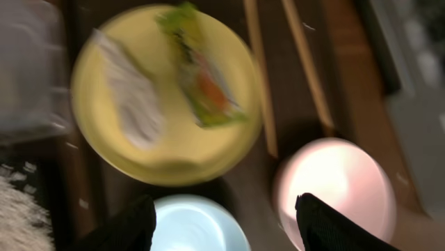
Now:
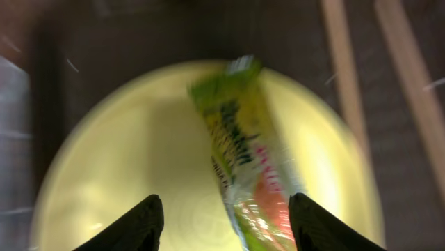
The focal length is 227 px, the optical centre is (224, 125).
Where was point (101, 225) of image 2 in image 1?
[109, 96]
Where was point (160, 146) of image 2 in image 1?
[141, 56]
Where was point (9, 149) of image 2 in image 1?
[55, 56]
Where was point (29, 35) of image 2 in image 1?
out of view
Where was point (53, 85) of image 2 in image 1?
[78, 22]
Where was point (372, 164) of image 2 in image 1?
[262, 70]
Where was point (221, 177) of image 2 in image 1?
[175, 70]
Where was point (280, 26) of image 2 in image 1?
out of view
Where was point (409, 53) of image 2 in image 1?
[285, 11]
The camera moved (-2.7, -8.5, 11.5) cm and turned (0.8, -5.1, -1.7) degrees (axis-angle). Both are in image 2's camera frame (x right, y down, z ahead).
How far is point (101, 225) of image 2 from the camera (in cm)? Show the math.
Match in image 1: (109, 96)
Lens distortion: small
Corrected for the turn = (109, 96) rotated by (-0.8, 5.1, 1.7) degrees = (134, 97)
Disparity in y = 97 − 225 = -128 px
Pixels from centre = 97 − 125 = -28 px
Depth = (focal length × move down − pixels from centre × move ahead) / disparity = (227 × (-8.5) − (-28) × 11.5) / (-128) = (-1929.5 − (-322)) / (-128) = -1607.5 / (-128) = 12.6 cm
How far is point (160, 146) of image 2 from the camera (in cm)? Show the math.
Match in image 1: (141, 56)
Lens distortion: small
Corrected for the turn = (141, 56) rotated by (-0.8, 5.1, 1.7) degrees = (165, 59)
Disparity in y = 59 − 146 = -87 px
Pixels from centre = 59 − 125 = -66 px
Depth = (focal length × move down − pixels from centre × move ahead) / disparity = (227 × (-8.5) − (-66) × 11.5) / (-87) = (-1929.5 − (-759)) / (-87) = -1170.5 / (-87) = 13.5 cm
